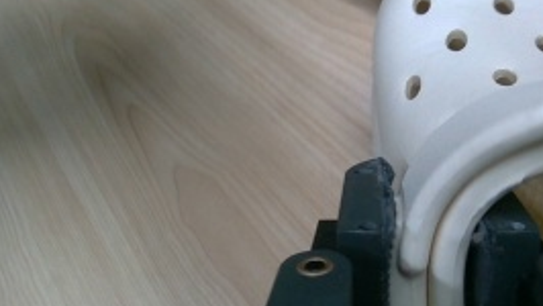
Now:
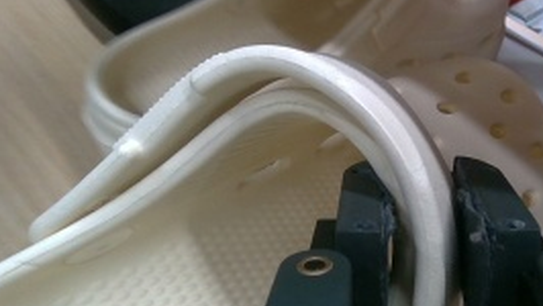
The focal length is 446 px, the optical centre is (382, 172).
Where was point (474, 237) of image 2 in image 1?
on the gripper
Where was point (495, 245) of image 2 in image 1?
on the gripper
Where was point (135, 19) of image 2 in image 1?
out of view
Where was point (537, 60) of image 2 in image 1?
out of view
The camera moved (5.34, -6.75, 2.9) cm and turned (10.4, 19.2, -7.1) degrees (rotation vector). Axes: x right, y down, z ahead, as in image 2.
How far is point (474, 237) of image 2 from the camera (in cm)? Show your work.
In image 1: it moves with the camera, so can't triangulate
Depth ≈ 8.2 cm
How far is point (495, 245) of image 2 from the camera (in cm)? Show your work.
In image 1: it moves with the camera, so can't triangulate
Depth ≈ 7.5 cm
